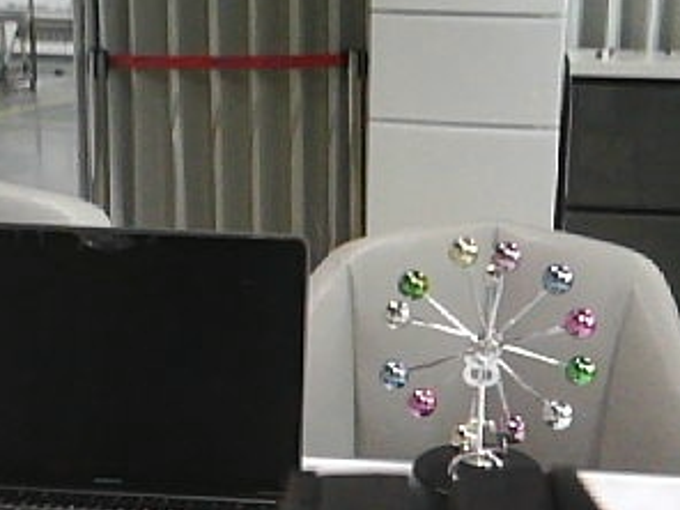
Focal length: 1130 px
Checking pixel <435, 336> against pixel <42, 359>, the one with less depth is pixel <42, 359>.
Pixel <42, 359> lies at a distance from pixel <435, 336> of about 38.3 centimetres.
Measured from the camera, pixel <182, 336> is 88.9 centimetres away.
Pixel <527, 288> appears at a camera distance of 111.2 centimetres.
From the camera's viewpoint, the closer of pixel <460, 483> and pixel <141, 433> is pixel <460, 483>.
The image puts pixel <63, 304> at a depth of 90.0 centimetres.
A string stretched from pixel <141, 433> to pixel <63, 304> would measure 11.7 centimetres.
